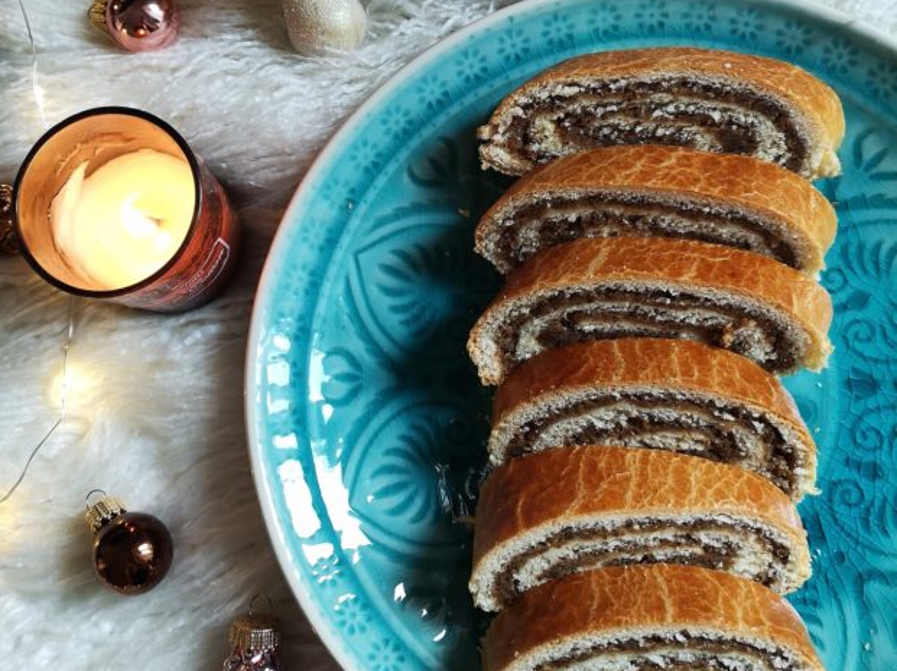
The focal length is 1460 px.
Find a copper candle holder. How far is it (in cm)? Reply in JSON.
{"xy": [123, 214], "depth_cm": 40.8}
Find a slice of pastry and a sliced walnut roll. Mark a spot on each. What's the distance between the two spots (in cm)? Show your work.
Slice of pastry: pixel (652, 660), depth ≈ 36.4 cm
Sliced walnut roll: pixel (669, 110), depth ≈ 38.5 cm
Difference across the image ≈ 13.9 cm
Depth difference = 38.5 − 36.4 = 2.1 cm
Total distance = √(difference across the image² + depth difference²) = √(13.9² + 2.1²) = 14.1 cm
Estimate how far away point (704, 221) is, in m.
0.374
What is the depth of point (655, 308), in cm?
37.1
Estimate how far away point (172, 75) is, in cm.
43.5
